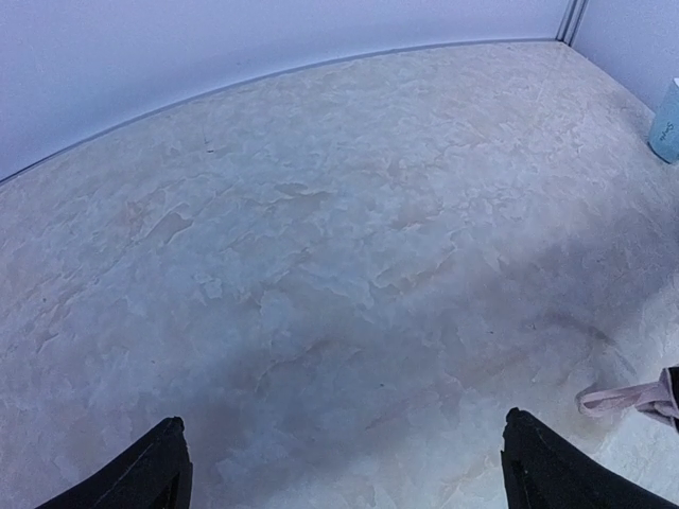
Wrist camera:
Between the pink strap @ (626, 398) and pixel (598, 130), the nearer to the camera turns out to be the pink strap @ (626, 398).
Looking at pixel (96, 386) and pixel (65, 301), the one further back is pixel (65, 301).
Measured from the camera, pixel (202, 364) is 0.237m away.
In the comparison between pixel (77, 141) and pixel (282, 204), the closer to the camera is pixel (282, 204).
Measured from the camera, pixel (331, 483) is 0.197m away.
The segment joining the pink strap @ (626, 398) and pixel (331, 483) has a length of 0.230m.
